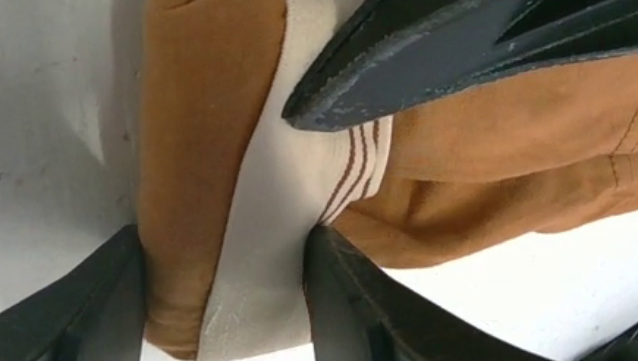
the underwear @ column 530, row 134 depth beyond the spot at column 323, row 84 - 2.0 in
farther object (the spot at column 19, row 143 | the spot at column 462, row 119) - The spot at column 462, row 119
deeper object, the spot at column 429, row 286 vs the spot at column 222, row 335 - The spot at column 429, row 286
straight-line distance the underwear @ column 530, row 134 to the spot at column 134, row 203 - 3.7 in
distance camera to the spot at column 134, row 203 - 5.5 in
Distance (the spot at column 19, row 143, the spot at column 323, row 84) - 2.3 in
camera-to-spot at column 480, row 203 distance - 6.8 in
